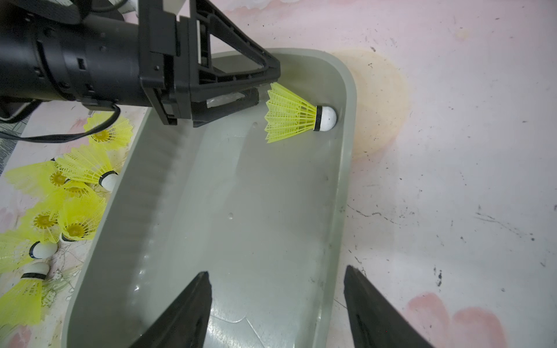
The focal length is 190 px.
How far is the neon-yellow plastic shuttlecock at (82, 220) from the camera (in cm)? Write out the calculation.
Physical size ~ 6.1 cm
Endpoints: (80, 197), (85, 239)
Size in pixels = sqrt((85 - 80)**2 + (239 - 197)**2) = 42 px
Distance = focal length * physical size / size in pixels = 190 * 6.1 / 42 = 27.6 cm
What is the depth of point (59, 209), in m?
0.30
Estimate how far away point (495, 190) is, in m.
0.17
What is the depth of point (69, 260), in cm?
31.2
